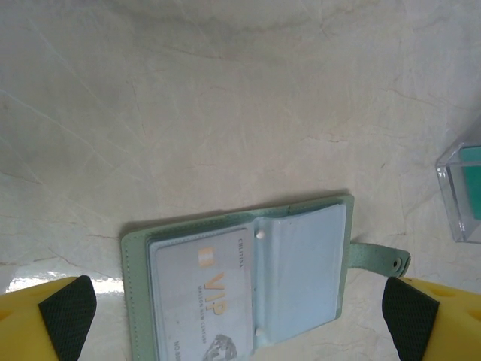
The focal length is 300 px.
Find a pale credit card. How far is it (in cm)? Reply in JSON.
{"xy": [204, 272], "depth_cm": 16.5}
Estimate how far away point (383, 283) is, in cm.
26.0
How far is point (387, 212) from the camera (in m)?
0.241
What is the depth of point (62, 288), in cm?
7.9
